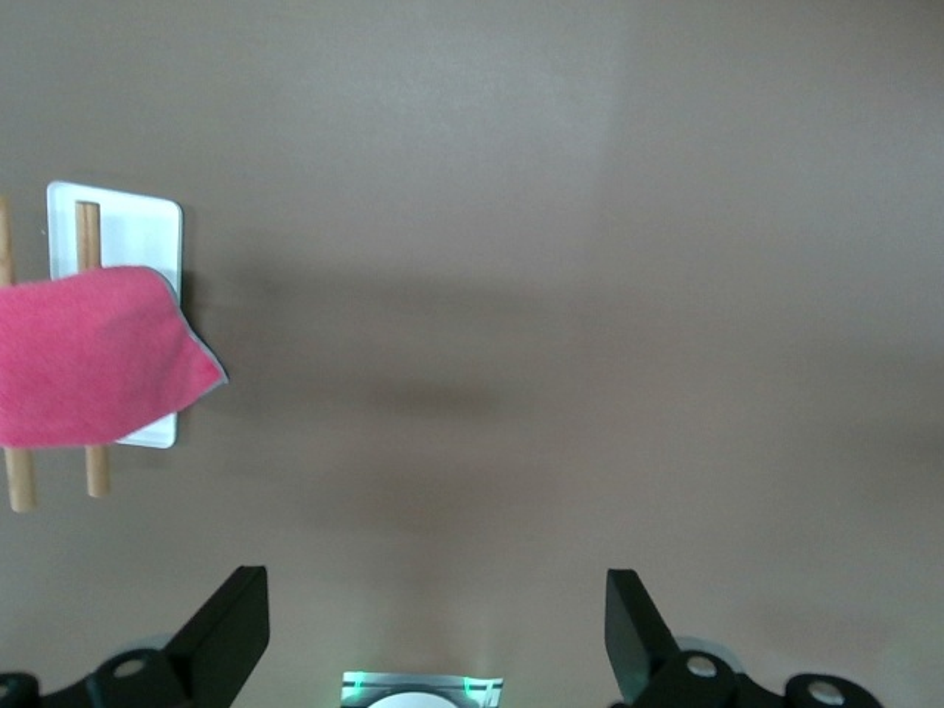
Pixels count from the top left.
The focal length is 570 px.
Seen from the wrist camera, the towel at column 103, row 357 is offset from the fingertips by 0.27 m to the left.
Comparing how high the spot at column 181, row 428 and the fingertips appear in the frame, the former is higher.
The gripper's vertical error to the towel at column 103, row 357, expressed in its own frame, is 0.04 m up.
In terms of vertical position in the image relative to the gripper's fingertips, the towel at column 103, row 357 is further up.
